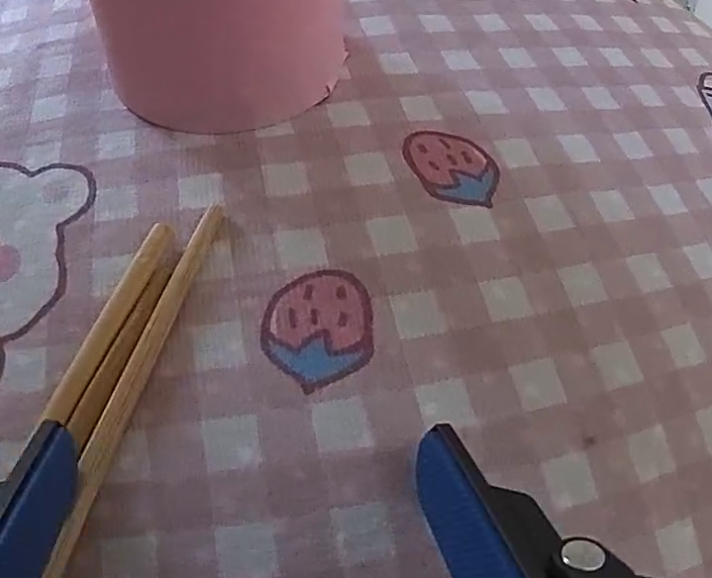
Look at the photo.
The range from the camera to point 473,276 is 15.5 centimetres.
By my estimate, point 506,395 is 13.8 centimetres from the camera.
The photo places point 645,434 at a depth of 13.5 centimetres.
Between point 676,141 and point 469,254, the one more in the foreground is point 469,254.
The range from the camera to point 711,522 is 12.3 centimetres.
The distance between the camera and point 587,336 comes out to 14.9 centimetres.
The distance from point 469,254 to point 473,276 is 0.7 centimetres.
